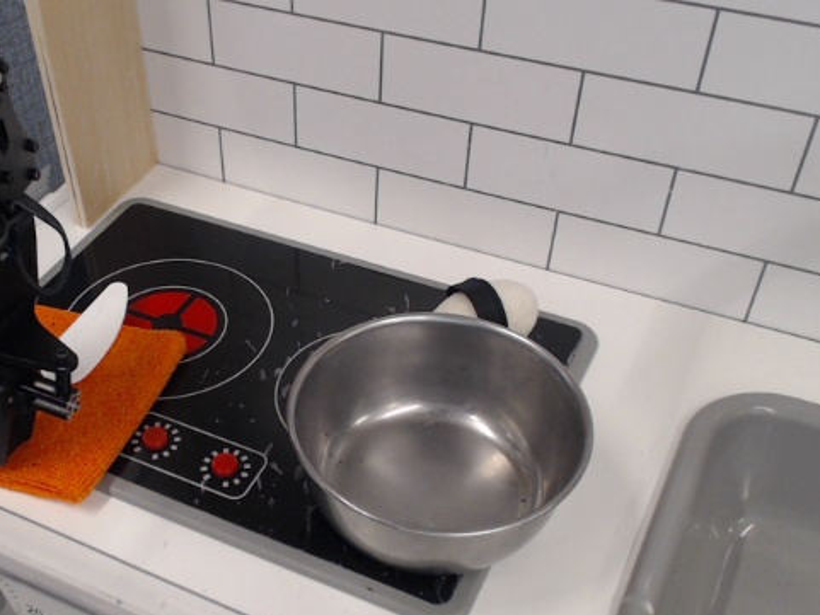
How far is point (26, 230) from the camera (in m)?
0.41
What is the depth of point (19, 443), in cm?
45.8
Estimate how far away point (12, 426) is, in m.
0.43
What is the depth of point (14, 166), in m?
0.38
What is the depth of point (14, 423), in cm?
42.8
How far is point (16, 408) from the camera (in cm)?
42.5
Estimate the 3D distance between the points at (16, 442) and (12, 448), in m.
0.003
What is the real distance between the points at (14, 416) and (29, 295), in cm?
5.2
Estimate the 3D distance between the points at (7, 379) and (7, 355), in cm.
1.4
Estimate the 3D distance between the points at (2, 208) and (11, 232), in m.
0.02
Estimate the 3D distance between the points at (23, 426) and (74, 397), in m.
0.04
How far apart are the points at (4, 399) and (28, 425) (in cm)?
4.2
